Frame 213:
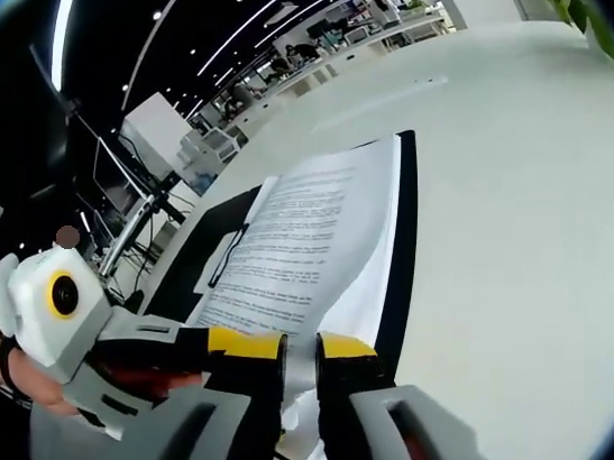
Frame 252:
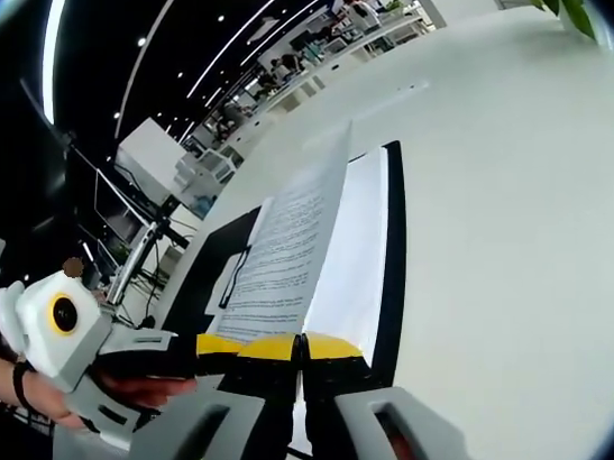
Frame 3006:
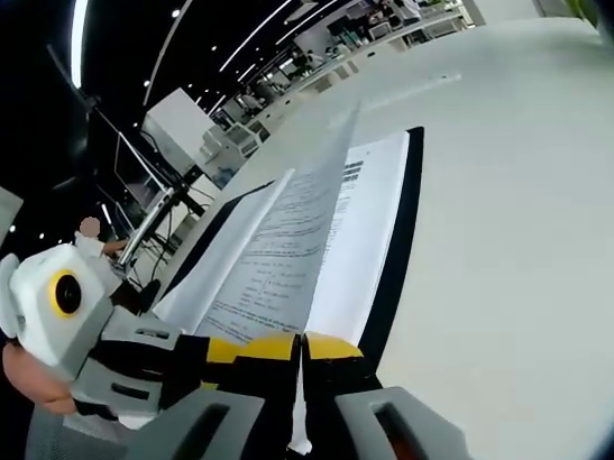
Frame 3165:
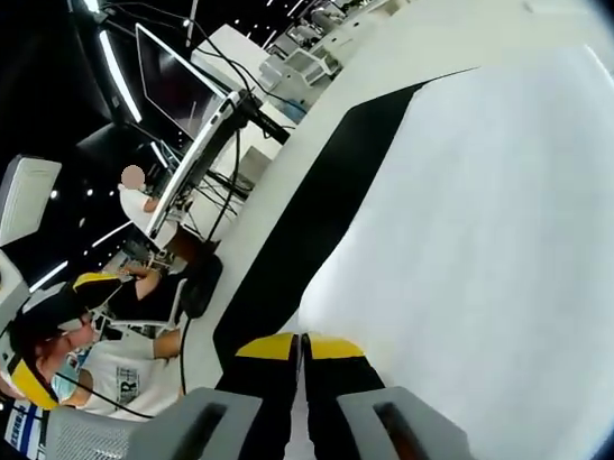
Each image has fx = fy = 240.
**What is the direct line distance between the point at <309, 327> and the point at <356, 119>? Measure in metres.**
About 0.220 m

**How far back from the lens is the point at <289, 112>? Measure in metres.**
About 3.456 m

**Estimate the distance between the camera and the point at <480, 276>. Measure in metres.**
About 0.070 m

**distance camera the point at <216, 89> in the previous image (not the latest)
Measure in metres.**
About 4.531 m

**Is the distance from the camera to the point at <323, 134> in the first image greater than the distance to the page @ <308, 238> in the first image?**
Yes

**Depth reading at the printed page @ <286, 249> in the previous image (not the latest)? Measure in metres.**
About 0.219 m

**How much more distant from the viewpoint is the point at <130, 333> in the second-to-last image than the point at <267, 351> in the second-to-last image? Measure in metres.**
About 0.028 m

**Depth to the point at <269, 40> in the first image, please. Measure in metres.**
About 4.146 m

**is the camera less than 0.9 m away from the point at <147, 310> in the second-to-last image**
Yes

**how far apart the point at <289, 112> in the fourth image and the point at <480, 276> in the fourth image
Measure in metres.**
About 3.895 m

